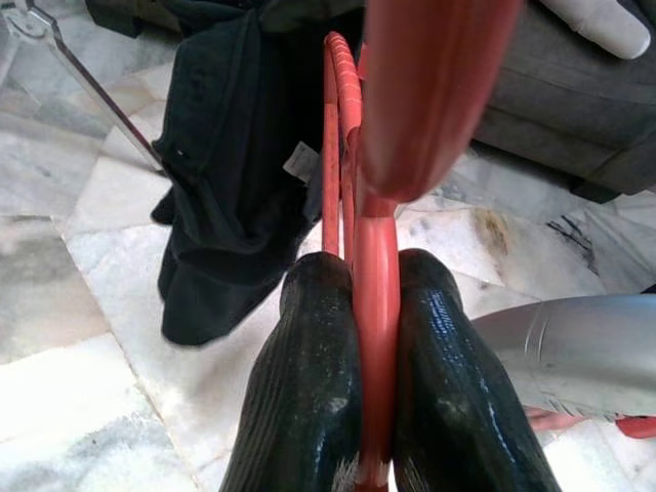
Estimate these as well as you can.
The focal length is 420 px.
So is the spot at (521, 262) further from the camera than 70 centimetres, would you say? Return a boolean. True
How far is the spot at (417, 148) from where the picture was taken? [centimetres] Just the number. 6.5
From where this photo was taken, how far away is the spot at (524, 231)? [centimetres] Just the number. 123.6
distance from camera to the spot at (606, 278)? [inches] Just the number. 48.3
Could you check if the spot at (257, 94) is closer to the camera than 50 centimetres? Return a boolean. True
